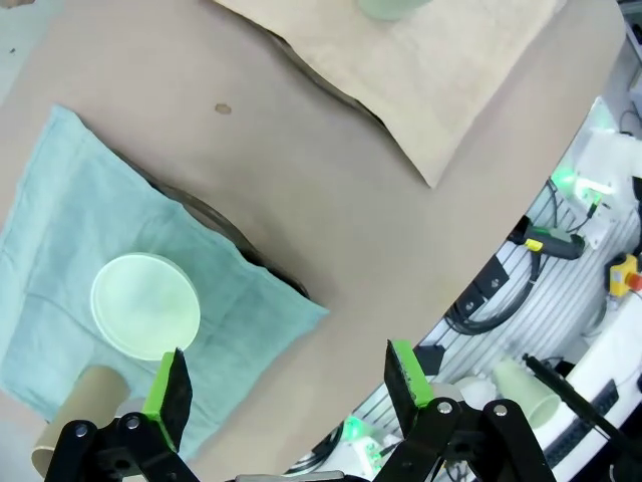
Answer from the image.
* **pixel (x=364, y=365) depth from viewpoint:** 17.7 inches.
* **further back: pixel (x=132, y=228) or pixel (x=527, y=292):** Pixel (x=527, y=292).
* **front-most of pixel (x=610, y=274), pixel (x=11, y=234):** Pixel (x=11, y=234).
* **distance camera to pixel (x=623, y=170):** 17.7 inches.
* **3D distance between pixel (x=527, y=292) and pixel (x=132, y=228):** 26.8 inches.
